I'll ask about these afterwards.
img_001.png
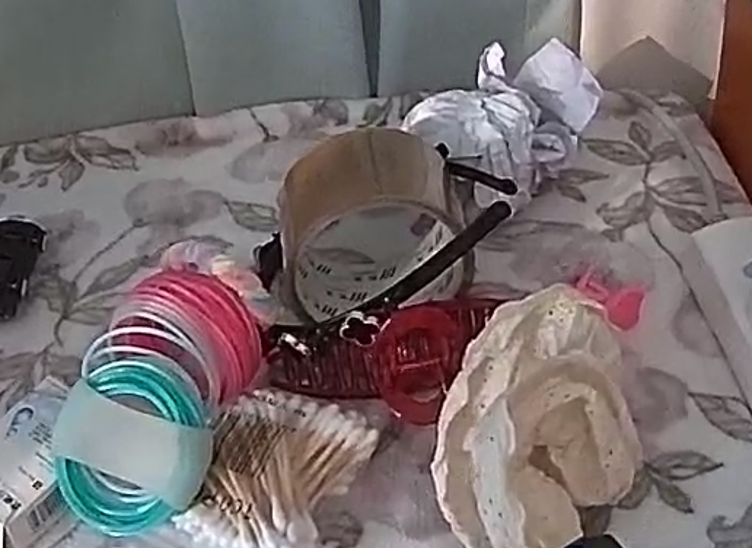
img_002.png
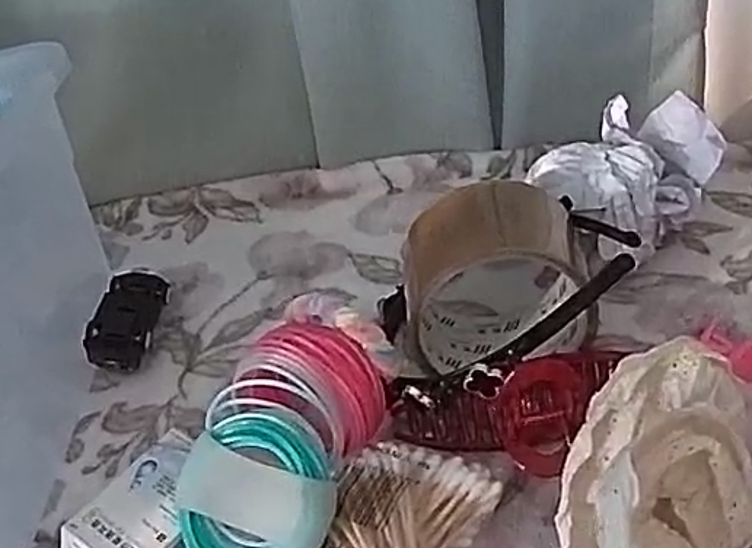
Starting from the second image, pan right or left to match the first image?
right
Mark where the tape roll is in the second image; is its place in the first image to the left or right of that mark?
left
